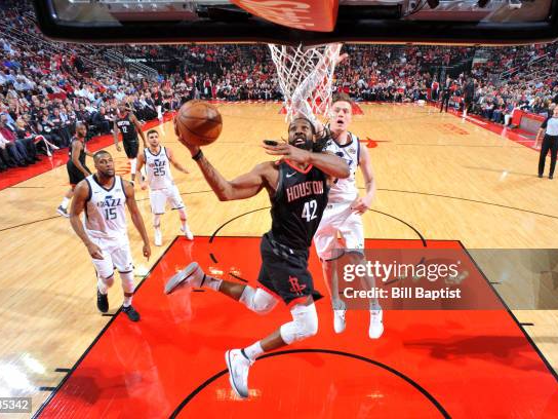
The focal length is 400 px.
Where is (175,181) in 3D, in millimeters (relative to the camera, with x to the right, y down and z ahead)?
(-2417, -661, 9311)

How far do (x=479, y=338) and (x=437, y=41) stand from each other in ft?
9.90

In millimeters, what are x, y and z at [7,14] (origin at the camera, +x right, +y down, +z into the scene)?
(-13415, -9610, 19562)

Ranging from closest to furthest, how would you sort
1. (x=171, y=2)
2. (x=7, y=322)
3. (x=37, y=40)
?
(x=171, y=2), (x=7, y=322), (x=37, y=40)

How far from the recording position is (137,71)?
24799mm

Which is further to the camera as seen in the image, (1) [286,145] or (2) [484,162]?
(2) [484,162]

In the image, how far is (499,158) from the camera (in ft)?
37.1

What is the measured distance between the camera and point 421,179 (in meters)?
9.36

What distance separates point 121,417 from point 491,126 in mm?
17757

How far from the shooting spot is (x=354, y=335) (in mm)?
4006

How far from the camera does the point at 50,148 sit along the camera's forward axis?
11641 mm

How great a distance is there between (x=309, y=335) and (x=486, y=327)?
219cm

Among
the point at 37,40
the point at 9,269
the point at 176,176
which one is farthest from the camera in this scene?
the point at 37,40

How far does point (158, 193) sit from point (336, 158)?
3560 millimetres

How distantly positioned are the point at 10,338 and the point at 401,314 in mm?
4094

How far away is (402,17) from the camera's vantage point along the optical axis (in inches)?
89.6

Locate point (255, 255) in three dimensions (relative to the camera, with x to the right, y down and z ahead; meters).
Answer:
(-0.33, 0.65, 5.66)

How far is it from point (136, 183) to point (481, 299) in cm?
743

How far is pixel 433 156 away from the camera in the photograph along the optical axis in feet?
37.9

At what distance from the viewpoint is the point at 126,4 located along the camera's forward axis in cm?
226

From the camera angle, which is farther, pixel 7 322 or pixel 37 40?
pixel 37 40

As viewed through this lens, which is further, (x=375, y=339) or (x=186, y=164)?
(x=186, y=164)

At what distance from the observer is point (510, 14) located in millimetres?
2248
